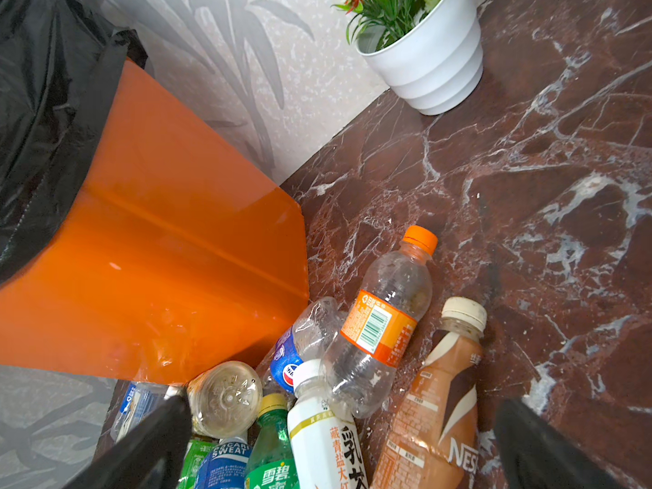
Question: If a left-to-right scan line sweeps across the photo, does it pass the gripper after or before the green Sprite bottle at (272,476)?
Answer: after

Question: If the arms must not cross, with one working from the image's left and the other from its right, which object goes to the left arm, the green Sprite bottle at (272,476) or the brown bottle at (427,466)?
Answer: the green Sprite bottle

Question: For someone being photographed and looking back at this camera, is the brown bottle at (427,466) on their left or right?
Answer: left

